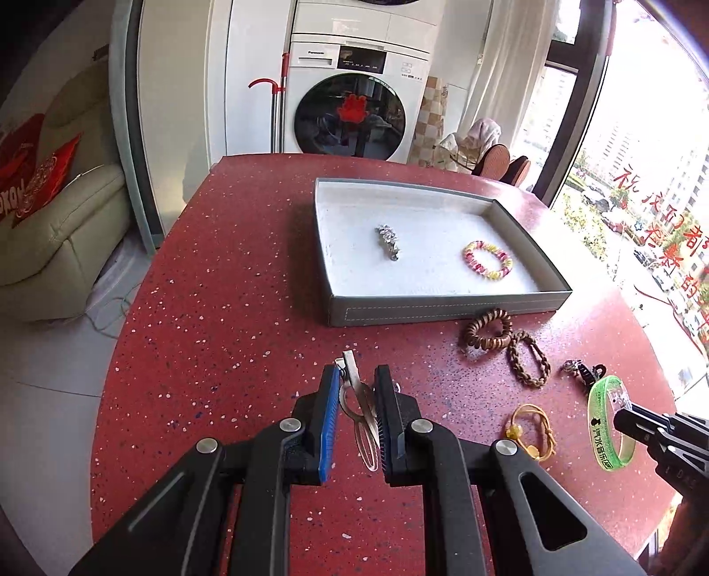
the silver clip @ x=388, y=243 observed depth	29.5 centimetres
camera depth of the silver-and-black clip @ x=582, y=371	21.2 centimetres
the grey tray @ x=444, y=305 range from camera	22.2 centimetres
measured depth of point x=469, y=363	21.7 centimetres
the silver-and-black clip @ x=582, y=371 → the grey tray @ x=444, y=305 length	18.3 centimetres
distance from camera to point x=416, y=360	21.3 centimetres
